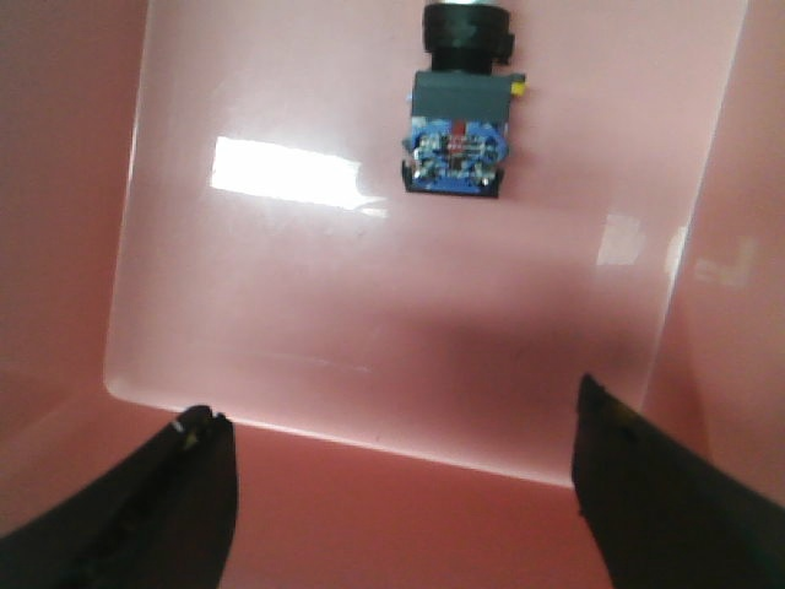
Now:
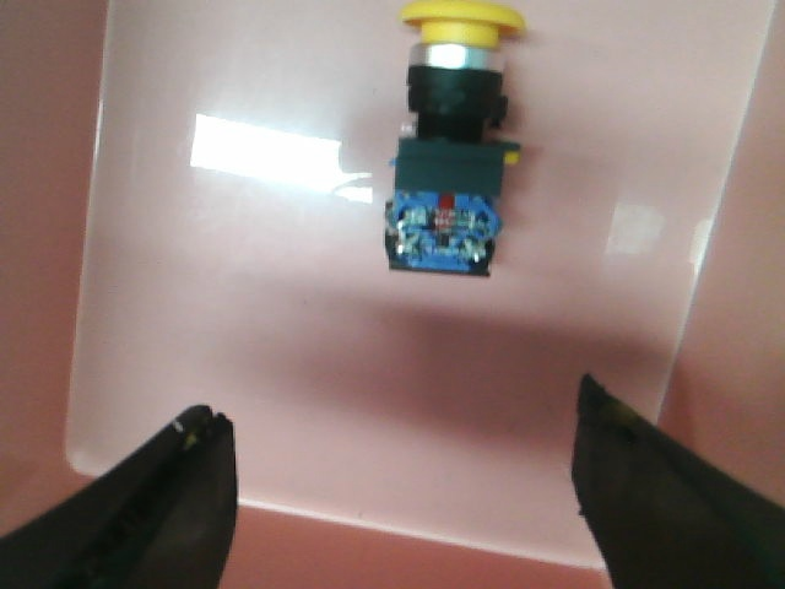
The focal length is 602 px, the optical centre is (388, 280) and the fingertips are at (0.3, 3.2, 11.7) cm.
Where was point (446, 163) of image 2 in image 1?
[458, 93]
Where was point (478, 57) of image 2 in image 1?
out of view
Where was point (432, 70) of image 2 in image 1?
[446, 6]
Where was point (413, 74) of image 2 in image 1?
[429, 12]
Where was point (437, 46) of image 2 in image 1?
out of view
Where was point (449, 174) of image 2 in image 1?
[461, 103]
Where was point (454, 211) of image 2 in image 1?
[466, 137]
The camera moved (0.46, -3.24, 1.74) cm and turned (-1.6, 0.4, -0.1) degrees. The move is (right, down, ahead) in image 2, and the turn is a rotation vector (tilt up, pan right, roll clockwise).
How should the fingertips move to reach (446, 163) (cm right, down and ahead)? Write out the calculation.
Same point in image 1: (458, 93)
Lens distortion: small
With the camera's turn undone = (458, 93) rotated by (1.6, -0.4, 0.1) degrees = (455, 75)
Shift in y = 75 - 163 = -88 px
Pixels from centre = 75 - 280 = -205 px
Depth = (focal length * move down - pixels from centre * move ahead) / shift = (602 * (-3.24) - (-205) * 1.74) / (-88) = (-1950.48 - (-356.7)) / (-88) = -1593.78 / (-88) = 18.1 cm
Right of the camera = (x - centre x) * depth / focal length = (446 - 388) * 18.1 / 602 = 1.7 cm
Down from the camera = (y - centre y) * depth / focal length = (163 - 280) * 18.1 / 602 = -3.5 cm
From the fingertips = (right, down, depth) - fingertips = (1.7, -3.5, 18.1) - (0.3, 3.2, 11.7) = (1.4, -6.7, 6.4) cm
Between the fingers? no
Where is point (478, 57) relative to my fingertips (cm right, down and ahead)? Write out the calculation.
Same point in image 1: out of view, so can't triangulate
Estimated depth ~ 17.3 cm
Right of the camera = (x - centre x) * depth / focal length = (478 - 388) * 17.3 / 602 = 2.6 cm
Down from the camera = (y - centre y) * depth / focal length = (57 - 280) * 17.3 / 602 = -6.4 cm
From the fingertips = (right, down, depth) - fingertips = (2.6, -6.4, 17.3) - (0.3, 3.2, 11.7) = (2.3, -9.6, 5.6) cm
Between the fingers? no
